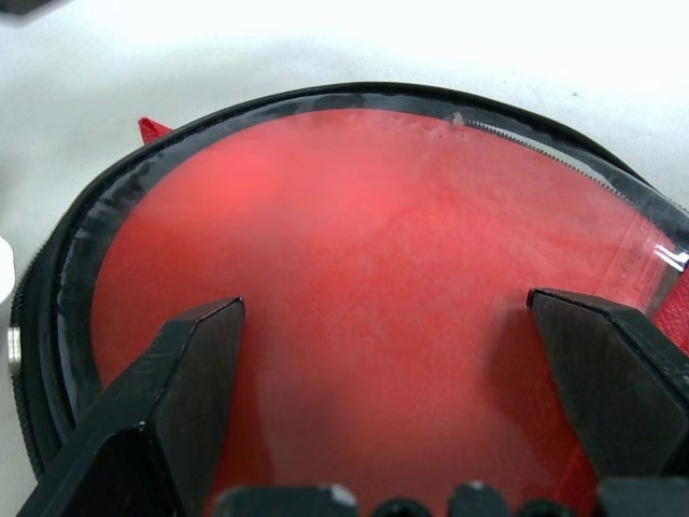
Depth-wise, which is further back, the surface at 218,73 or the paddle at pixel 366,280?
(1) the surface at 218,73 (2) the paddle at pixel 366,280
(1) the surface at 218,73
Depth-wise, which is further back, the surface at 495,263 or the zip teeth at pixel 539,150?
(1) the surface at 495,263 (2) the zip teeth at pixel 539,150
(2) the zip teeth at pixel 539,150
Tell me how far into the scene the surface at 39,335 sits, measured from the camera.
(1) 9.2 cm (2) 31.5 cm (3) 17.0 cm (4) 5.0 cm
(1) 9.2 cm
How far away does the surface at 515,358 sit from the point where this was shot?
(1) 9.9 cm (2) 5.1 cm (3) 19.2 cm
(1) 9.9 cm
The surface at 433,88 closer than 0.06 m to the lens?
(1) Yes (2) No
(2) No
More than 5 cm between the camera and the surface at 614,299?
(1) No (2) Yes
(2) Yes
